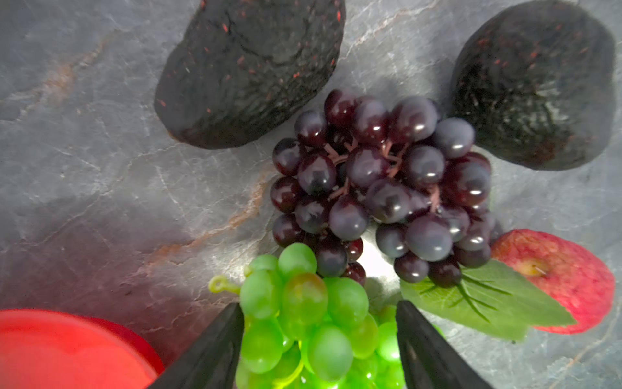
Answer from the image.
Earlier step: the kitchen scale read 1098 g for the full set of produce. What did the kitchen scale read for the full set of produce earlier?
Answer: The scale read 1098 g.
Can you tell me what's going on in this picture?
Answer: A gripper's dark fingers reach toward a bunch of green grapes, with dark grapes, two avocados, a red apple, a green leaf and a red object nearby.
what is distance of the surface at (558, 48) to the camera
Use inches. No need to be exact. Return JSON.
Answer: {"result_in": 4}
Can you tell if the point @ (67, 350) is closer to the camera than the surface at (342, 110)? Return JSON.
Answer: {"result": false}
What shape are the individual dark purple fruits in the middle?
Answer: Round to slightly oval
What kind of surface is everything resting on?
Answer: A grey, marble-like surface with veins
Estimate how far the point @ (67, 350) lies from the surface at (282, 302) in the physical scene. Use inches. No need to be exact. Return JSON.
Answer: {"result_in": 6}
